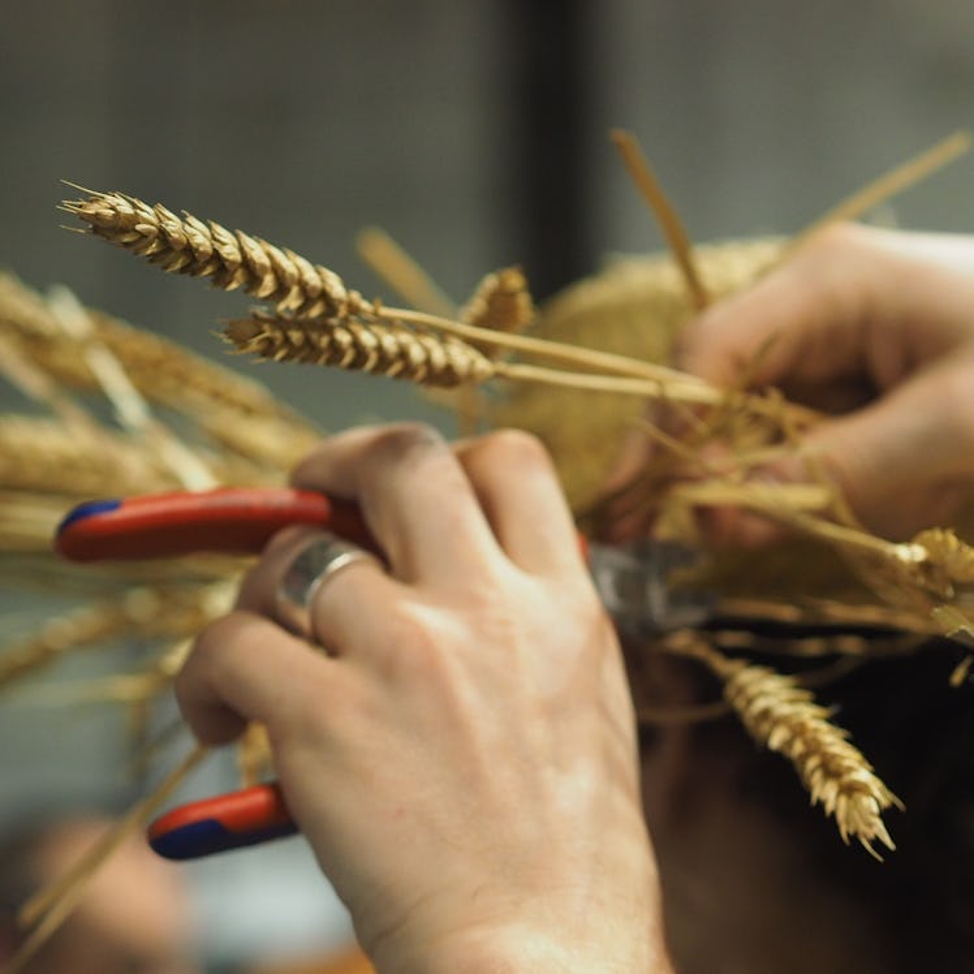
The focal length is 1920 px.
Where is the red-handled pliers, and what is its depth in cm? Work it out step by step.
Location: (248, 534)
Edge pixels: (65, 555), (706, 597)
Size in the image = sqrt((706 - 65)^2 + (597 - 555)^2) = 642 px
Physical size ≈ 15.1 cm
Depth = focal length * physical size / size in the image = 1920 * 15.1 / 642 = 45.2 cm
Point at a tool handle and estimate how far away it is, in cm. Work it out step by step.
Location: (198, 524)
Edge pixels: (55, 537), (357, 508)
Size in the image = sqrt((357 - 55)^2 + (537 - 508)^2) = 303 px
Physical size ≈ 7.1 cm
Depth = focal length * physical size / size in the image = 1920 * 7.1 / 303 = 45.0 cm
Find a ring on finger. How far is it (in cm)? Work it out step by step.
Location: (313, 578)
Edge pixels: (281, 624), (341, 538)
Size in the image = sqrt((341 - 281)^2 + (624 - 538)^2) = 105 px
Physical size ≈ 2.4 cm
Depth = focal length * physical size / size in the image = 1920 * 2.4 / 105 = 43.9 cm
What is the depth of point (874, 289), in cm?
49.3
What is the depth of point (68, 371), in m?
0.60
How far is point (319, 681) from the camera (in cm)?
42.1
